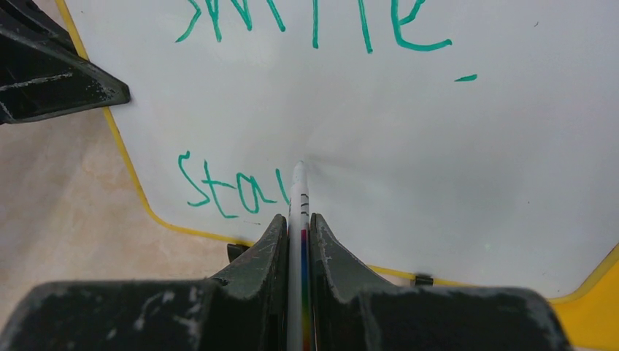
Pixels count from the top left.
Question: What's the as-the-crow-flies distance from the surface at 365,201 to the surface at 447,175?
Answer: Around 2.3 inches

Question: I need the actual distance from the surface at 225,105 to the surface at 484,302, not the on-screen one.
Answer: Around 7.8 inches

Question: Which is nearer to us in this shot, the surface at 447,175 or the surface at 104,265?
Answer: The surface at 447,175

